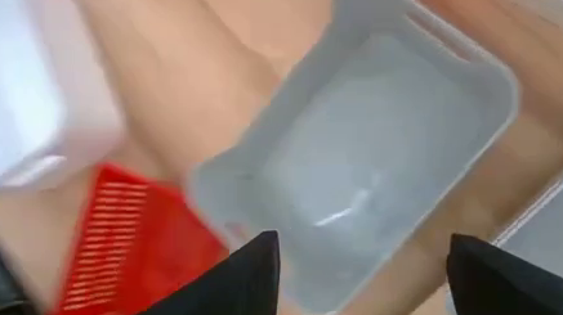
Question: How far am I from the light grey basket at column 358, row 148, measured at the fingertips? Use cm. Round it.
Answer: About 24 cm

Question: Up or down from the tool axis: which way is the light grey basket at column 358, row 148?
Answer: Down

